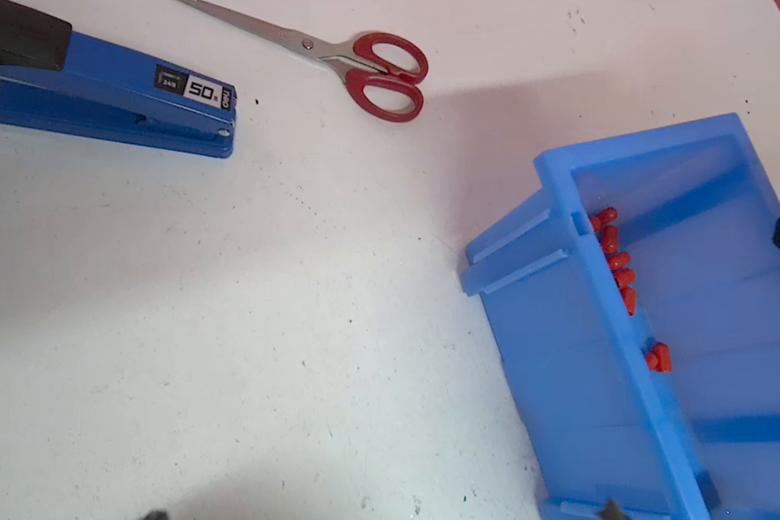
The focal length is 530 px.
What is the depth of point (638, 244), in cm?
39.1
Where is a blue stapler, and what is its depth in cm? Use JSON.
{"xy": [10, 69], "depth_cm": 25.1}
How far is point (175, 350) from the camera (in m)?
0.28
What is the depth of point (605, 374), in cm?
25.7
